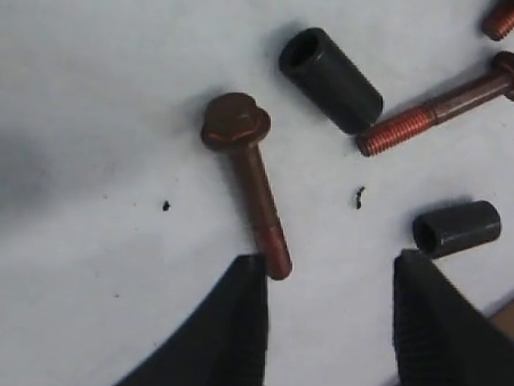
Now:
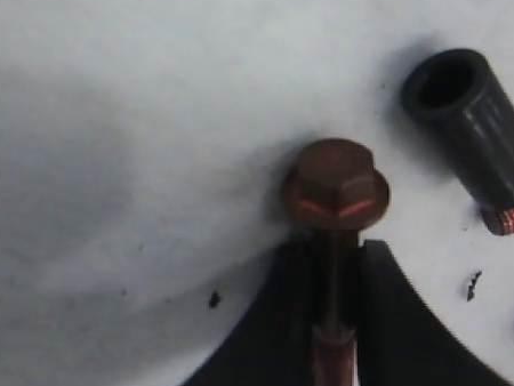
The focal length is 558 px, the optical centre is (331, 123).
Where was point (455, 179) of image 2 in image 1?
[326, 117]
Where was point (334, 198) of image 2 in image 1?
[227, 129]
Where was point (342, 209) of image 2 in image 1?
[233, 135]
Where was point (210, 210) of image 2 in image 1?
[156, 142]
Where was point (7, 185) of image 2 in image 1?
[26, 126]
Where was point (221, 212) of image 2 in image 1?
[164, 143]
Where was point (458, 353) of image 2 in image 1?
on the gripper
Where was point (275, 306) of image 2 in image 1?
on the gripper
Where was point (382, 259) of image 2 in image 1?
on the gripper
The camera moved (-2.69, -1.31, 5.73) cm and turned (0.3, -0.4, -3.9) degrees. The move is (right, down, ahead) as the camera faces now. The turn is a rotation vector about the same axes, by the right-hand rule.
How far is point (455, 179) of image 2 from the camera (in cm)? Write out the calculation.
In image 1: (326, 117)
Lens distortion: small
Without the rotation = (326, 117) rotated by (-0.3, 0.4, 3.9) degrees = (330, 120)
Shift in x = 330 - 455 = -125 px
Pixels from centre = 330 - 331 = -1 px
Depth = (focal length * move right - pixels from centre * move ahead) / shift = (558 * (-2.69) - (-1) * 5.73) / (-125) = (-1501.02 - (-5.73)) / (-125) = -1495.29 / (-125) = 12.0 cm
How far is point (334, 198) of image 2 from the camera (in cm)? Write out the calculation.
In image 1: (227, 129)
Lens distortion: small
Without the rotation = (227, 129) rotated by (-0.3, 0.4, 3.9) degrees = (231, 125)
Shift in x = 231 - 334 = -103 px
Pixels from centre = 231 - 331 = -100 px
Depth = (focal length * move right - pixels from centre * move ahead) / shift = (558 * (-2.69) - (-100) * 5.73) / (-103) = (-1501.02 - (-573)) / (-103) = -928.02 / (-103) = 9.0 cm
